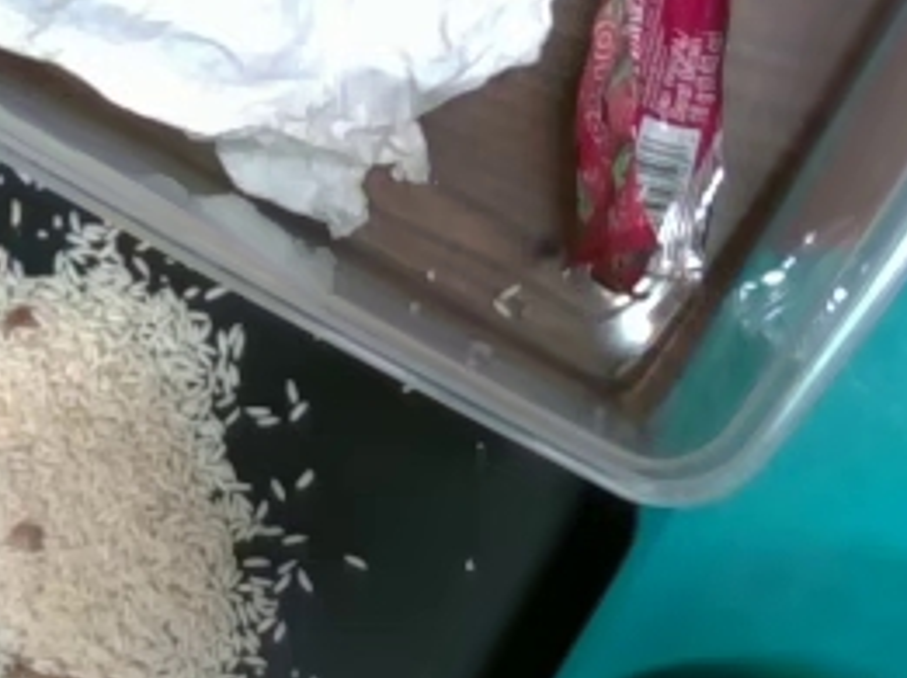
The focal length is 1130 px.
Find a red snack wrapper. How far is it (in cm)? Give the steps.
Pixel: (651, 85)
Edge pixels: (584, 75), (722, 88)
Size in pixels = sqrt((722 - 584)^2 + (88 - 75)^2) = 139 px
Physical size ≈ 3.0 cm
Depth = focal length * physical size / size in pixels = 1130 * 3.0 / 139 = 24.4 cm
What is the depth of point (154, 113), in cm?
25.8
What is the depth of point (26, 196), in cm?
30.6
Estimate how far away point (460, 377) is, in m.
0.216
